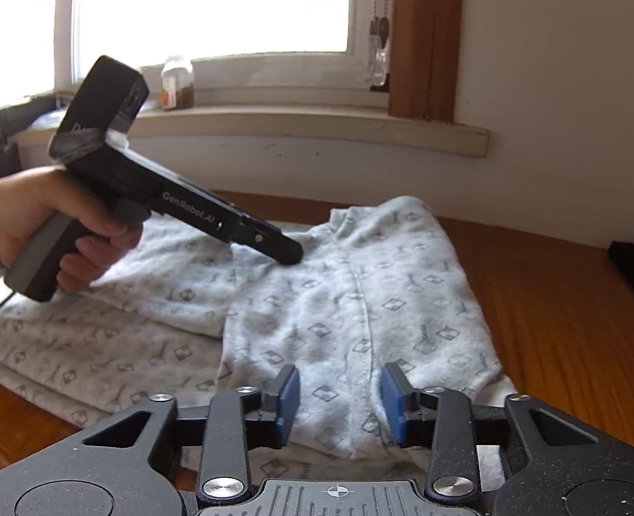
Operator: Please tell me the depth of the small jar at <177, 82> as seen from the camera.
Robot: About 50.1 cm.
Operator: Looking at this photo, what's the depth of the wooden table at <556, 307>?
Robot: About 29.0 cm.
Operator: Need to know if point <527, 40> is further from the camera than point <305, 42>. (Y/N)
Robot: N.
